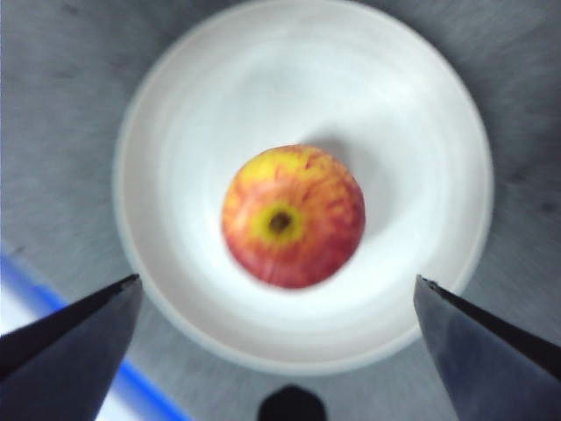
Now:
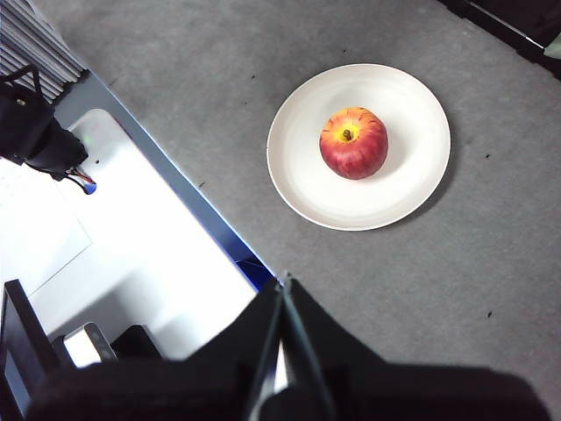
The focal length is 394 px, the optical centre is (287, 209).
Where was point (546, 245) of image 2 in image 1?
out of view
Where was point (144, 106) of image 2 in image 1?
out of view
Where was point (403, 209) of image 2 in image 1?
[390, 325]
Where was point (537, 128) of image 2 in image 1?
out of view
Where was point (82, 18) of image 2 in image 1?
out of view
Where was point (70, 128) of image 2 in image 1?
out of view
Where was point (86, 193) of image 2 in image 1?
out of view
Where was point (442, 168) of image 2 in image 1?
[468, 254]
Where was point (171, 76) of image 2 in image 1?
out of view
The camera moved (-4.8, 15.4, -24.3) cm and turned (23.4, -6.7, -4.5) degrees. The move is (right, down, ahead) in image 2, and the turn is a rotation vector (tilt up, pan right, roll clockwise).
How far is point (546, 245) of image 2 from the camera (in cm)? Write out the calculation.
Match in image 1: out of view, so can't triangulate
Depth by eye ≈ 38.9 cm
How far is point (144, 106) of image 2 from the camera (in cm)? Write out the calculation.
Match in image 1: out of view, so can't triangulate
Depth by eye ≈ 54.7 cm
